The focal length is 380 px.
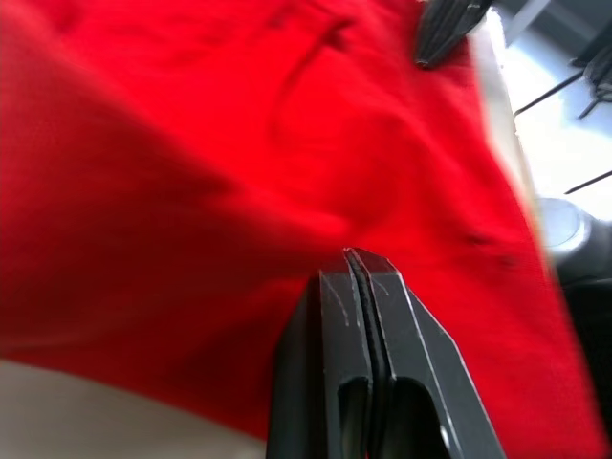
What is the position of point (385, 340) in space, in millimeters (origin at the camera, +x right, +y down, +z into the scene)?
(13, 19, 62)

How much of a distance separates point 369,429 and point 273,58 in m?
0.138

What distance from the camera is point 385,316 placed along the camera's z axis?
0.066 m

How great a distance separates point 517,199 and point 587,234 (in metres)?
0.208

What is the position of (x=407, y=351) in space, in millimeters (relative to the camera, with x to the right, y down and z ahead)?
(17, 20, 61)

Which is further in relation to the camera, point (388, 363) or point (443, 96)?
point (443, 96)

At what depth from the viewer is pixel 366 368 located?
58mm

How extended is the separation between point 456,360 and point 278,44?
0.140m

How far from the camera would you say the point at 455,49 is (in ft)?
0.576

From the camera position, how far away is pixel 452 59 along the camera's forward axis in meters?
0.178

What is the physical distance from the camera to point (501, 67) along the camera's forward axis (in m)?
0.180

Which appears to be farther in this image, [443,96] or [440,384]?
[443,96]

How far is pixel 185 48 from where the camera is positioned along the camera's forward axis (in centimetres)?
13.6

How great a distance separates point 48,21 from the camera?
119 millimetres

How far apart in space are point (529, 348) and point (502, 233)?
1.69 inches

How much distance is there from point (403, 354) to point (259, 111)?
0.102m

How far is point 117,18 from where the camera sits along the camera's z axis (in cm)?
12.9

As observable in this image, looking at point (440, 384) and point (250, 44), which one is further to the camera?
point (250, 44)

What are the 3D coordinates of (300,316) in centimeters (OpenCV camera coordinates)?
(-0.1, 1.6, 6.9)

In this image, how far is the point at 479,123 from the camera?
0.159m
